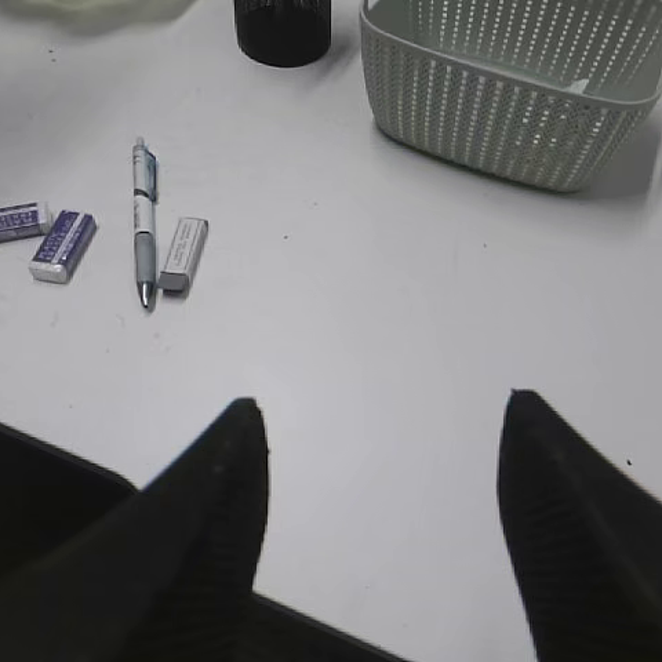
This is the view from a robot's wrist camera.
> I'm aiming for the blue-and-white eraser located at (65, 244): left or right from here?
Left, as far as I can tell.
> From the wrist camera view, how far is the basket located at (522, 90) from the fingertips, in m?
0.336 m from the fingertips.
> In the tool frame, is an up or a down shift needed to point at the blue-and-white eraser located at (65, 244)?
Move down.
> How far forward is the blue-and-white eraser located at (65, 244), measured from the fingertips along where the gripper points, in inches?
The blue-and-white eraser located at (65, 244): 11.2 in.
